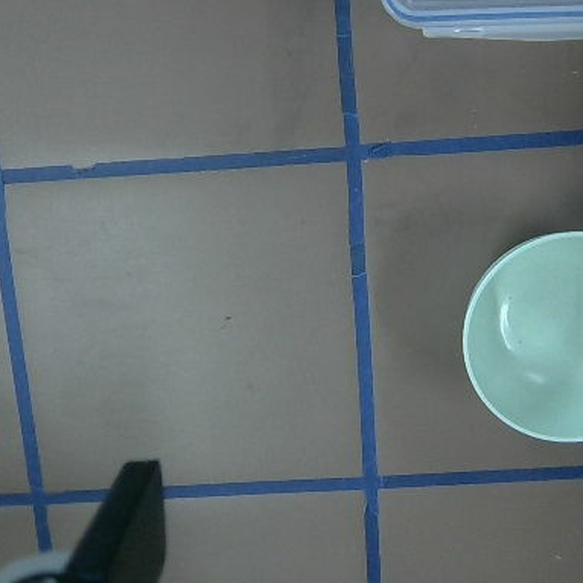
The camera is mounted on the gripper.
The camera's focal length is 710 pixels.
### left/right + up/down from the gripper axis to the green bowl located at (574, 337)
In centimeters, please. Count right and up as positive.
(16.0, -5.9)

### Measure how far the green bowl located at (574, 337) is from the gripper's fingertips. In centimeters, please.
36.1

